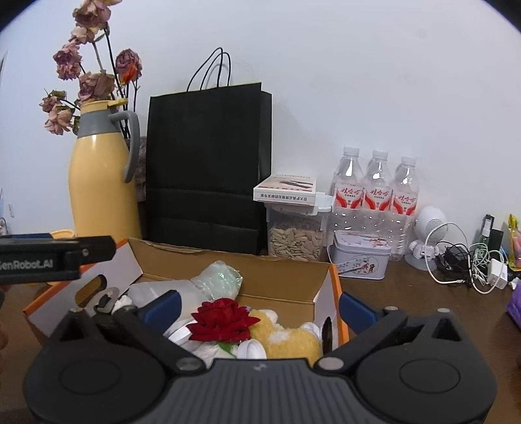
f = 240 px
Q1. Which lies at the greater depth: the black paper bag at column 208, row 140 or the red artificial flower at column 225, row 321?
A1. the black paper bag

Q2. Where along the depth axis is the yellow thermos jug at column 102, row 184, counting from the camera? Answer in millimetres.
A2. around 344 millimetres

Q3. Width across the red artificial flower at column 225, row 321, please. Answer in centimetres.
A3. around 5.5 centimetres

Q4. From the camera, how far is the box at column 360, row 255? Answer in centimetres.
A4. around 40.2 centimetres

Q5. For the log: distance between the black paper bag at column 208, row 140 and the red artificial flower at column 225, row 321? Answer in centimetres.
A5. around 34.5 centimetres

